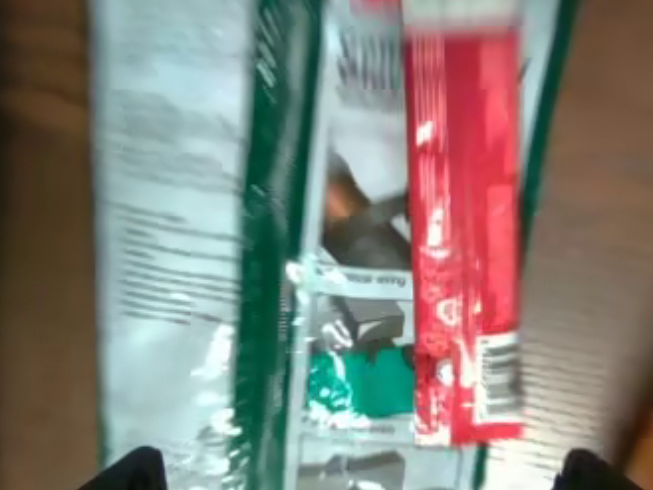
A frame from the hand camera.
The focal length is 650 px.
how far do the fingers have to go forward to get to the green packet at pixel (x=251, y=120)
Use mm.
approx. 106 mm
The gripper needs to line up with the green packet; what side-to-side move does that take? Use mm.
left: 28 mm
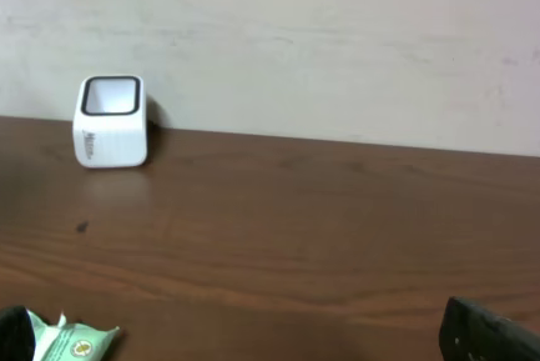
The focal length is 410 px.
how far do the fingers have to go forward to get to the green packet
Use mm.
approx. 114 mm
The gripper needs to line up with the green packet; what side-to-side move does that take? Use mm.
left: 99 mm
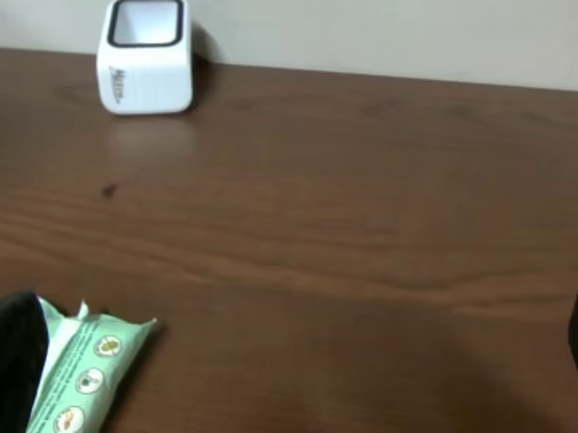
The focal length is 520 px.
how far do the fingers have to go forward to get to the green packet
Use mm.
approx. 116 mm
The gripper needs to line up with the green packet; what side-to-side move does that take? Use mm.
left: 99 mm
